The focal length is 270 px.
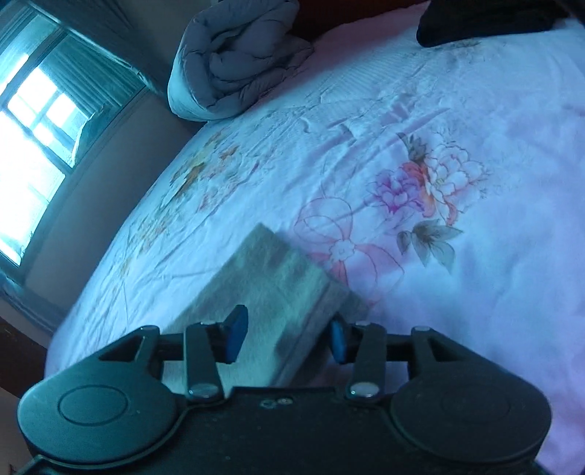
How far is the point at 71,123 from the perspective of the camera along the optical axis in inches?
83.25

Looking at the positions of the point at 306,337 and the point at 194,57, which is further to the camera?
the point at 194,57

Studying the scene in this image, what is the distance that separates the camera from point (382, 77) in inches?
12.95

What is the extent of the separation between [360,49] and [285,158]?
0.38 meters

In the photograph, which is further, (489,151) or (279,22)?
(279,22)

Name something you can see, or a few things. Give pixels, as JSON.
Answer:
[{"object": "dark folded garment", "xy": [486, 18]}, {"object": "window", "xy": [33, 154]}]

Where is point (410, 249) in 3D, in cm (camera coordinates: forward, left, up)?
(15.9, -7.8, -0.1)

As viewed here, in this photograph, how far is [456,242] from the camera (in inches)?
5.47

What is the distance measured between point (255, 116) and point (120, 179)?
1.25 metres

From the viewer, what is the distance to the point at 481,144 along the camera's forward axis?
0.16 m

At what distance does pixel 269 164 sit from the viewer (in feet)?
1.21

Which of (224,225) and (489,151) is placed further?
(224,225)

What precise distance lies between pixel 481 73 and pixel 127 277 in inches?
27.37

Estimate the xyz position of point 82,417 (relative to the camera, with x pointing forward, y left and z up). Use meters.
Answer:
(0.037, 0.044, -0.037)

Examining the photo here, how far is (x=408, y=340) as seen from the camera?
3.25 inches

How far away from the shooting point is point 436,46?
0.29 metres

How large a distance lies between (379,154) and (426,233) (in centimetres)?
10.6

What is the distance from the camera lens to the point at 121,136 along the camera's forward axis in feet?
4.40
